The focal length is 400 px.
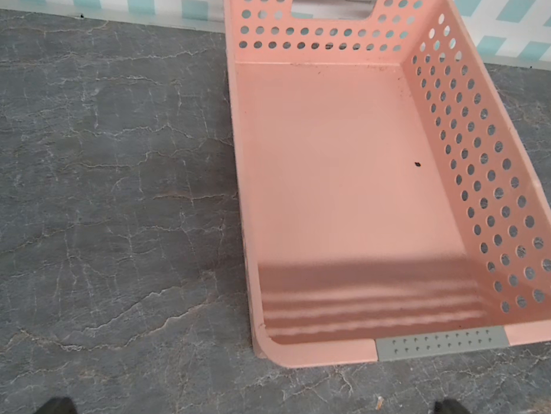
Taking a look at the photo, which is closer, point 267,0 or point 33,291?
point 33,291

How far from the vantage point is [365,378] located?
295 millimetres

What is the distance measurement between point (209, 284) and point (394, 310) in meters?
0.146

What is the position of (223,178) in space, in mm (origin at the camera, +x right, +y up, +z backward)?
(-46, 24, -344)

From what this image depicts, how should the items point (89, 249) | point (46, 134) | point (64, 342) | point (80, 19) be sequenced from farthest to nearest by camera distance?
1. point (80, 19)
2. point (46, 134)
3. point (89, 249)
4. point (64, 342)

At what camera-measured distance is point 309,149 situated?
14.51 inches

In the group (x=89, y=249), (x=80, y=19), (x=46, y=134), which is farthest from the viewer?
(x=80, y=19)

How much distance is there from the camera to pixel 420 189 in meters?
0.372

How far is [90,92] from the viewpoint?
1.171ft

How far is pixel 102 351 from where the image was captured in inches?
10.63

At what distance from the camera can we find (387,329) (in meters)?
0.311

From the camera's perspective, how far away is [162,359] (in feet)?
0.903

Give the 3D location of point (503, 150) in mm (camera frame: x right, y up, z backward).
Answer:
(174, 41, -314)

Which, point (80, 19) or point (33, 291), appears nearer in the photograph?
point (33, 291)

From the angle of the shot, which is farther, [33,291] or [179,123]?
[179,123]

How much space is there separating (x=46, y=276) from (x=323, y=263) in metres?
0.212

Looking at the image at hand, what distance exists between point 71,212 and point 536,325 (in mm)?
327

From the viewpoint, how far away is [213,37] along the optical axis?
16.20 inches

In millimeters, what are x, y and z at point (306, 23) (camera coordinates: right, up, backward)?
(28, 164, -375)

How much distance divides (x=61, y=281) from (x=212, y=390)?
0.436ft

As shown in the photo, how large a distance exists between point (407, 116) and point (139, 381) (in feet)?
1.084

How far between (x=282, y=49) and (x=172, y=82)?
114mm

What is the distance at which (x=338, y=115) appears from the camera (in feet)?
1.288
